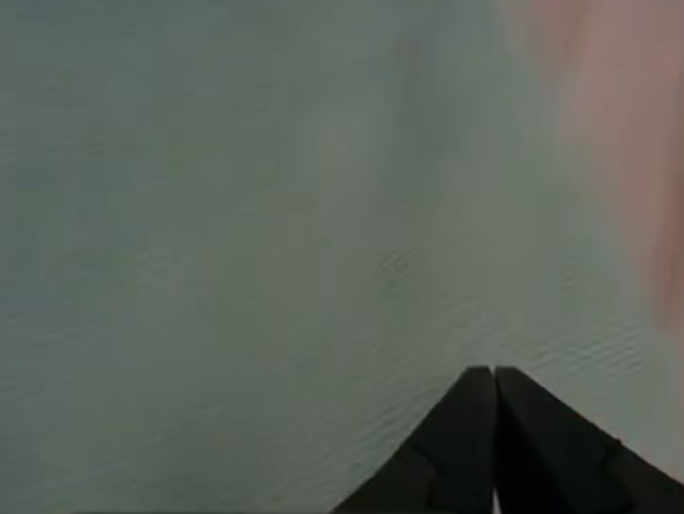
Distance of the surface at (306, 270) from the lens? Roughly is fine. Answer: 13 cm
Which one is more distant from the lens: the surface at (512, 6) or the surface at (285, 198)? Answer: the surface at (512, 6)
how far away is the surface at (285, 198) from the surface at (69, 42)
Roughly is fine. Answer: 5 cm
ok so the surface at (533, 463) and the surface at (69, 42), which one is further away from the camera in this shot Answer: the surface at (69, 42)
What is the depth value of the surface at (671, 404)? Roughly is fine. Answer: 15 cm
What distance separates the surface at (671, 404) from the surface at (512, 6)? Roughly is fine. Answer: 12 cm
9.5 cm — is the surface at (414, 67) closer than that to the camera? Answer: no
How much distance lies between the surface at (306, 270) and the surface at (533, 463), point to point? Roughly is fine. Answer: 7 cm
